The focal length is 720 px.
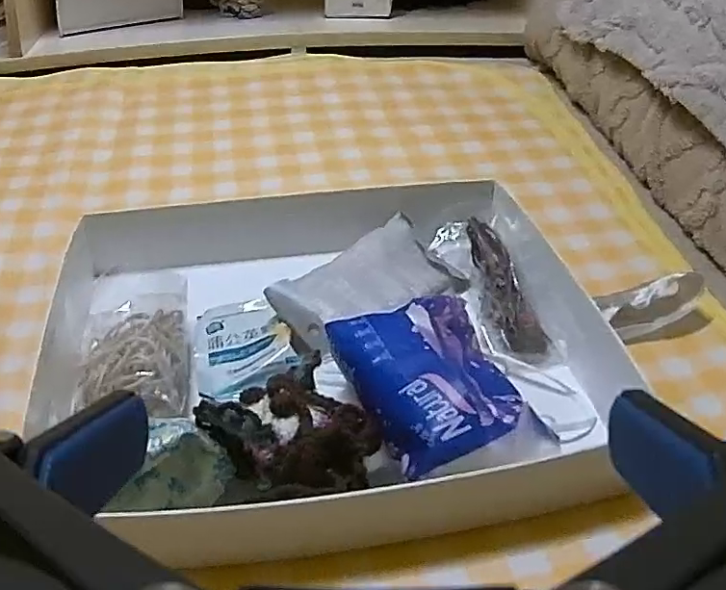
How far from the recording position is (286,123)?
69.8 cm

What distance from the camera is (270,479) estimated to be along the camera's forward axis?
325mm

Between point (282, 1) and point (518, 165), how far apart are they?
0.51 metres

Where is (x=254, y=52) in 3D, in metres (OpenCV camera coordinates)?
(-0.137, -0.301, 0.852)

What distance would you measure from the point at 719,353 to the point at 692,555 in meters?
0.44

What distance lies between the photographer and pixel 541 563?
31.9cm

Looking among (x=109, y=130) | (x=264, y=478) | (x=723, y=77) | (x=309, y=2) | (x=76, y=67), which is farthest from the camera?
(x=309, y=2)

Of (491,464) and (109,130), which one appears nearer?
(491,464)

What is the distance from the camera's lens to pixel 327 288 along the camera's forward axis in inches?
17.93

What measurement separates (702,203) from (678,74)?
0.12 m

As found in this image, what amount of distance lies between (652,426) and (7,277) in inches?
20.10

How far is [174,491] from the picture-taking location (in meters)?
0.32

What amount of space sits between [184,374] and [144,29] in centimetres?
63.0

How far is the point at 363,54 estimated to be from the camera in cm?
87.5

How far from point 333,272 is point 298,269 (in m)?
0.06

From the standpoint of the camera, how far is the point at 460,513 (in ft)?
1.06

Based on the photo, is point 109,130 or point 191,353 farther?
point 109,130

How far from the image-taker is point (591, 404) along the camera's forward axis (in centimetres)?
41.1

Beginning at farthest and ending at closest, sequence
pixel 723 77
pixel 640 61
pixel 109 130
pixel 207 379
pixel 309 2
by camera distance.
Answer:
pixel 309 2
pixel 109 130
pixel 640 61
pixel 723 77
pixel 207 379

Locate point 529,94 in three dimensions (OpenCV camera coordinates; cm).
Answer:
(18.9, -22.6, 77.6)

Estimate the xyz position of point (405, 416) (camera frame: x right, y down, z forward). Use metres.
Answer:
(0.019, 0.056, 0.327)

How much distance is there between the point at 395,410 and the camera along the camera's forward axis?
0.33 m

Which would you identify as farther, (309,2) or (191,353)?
(309,2)
